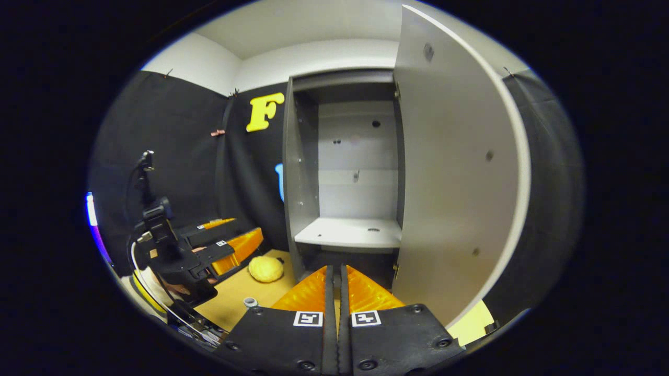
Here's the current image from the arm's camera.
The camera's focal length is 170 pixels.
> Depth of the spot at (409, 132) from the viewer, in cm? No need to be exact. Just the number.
34
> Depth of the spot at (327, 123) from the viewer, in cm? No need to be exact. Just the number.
68
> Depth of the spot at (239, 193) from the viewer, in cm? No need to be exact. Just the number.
92
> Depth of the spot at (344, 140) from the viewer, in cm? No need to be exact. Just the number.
66
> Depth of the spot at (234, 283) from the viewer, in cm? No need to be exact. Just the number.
54
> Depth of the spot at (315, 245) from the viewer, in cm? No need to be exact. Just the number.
64
